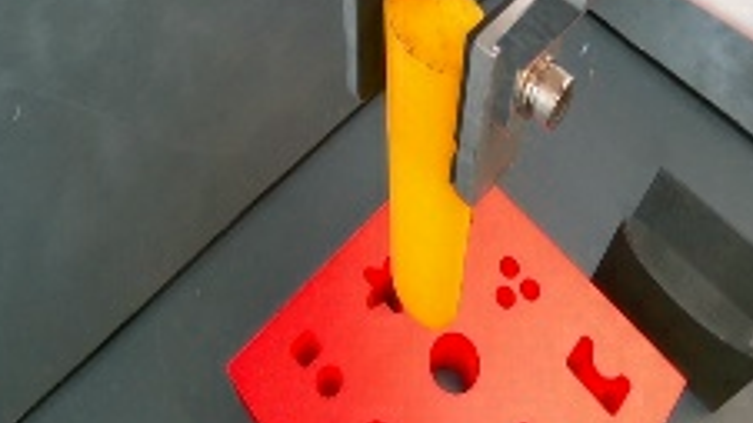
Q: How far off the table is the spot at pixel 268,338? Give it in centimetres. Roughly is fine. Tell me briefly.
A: It's 5 cm up.
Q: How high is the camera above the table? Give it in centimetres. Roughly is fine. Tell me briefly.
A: The camera is at 39 cm.
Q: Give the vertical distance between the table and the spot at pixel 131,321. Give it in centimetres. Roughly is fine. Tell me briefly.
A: Its height is 0 cm.
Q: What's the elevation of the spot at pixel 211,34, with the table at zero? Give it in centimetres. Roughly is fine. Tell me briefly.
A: It's 9 cm up.
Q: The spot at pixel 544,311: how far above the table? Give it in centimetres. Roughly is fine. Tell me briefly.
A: It's 5 cm up.
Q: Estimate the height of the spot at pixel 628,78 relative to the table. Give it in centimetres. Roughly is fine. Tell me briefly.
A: Its height is 0 cm.
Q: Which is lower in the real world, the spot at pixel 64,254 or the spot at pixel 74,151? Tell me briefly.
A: It's the spot at pixel 64,254.
